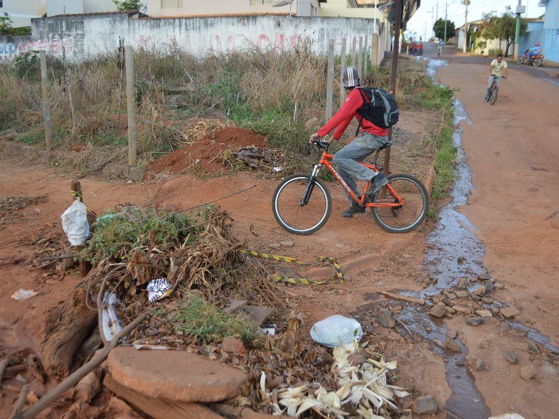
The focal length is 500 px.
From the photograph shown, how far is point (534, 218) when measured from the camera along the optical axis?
6.66 metres

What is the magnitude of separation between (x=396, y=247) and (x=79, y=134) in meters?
7.13

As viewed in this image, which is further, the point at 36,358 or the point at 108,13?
the point at 108,13

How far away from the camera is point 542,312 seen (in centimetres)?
426

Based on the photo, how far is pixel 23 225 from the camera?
6148 millimetres

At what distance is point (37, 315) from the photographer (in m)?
4.01

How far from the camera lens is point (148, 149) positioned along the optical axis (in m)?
9.12

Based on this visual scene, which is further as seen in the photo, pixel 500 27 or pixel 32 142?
pixel 500 27

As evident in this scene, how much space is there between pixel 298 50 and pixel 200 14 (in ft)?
47.9

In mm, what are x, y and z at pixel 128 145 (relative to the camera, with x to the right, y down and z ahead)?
(-2725, -1155, 9114)

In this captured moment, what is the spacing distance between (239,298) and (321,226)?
7.23ft

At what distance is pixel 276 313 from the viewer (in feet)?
13.4

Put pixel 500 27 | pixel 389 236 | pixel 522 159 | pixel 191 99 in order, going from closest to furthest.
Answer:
pixel 389 236
pixel 522 159
pixel 191 99
pixel 500 27

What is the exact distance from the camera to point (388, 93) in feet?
19.1

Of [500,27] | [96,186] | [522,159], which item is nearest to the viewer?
[96,186]

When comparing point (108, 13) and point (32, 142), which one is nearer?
point (32, 142)

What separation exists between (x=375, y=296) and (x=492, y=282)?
3.88 ft

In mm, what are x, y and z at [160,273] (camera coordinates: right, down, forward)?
(-945, 508, 4006)

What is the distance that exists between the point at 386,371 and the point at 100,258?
2.52 meters

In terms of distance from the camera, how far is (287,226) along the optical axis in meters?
6.10

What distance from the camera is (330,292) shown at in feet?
15.1

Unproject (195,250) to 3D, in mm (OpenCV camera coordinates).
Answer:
(-685, 337, 4115)

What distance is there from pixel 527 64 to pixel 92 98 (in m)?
31.6
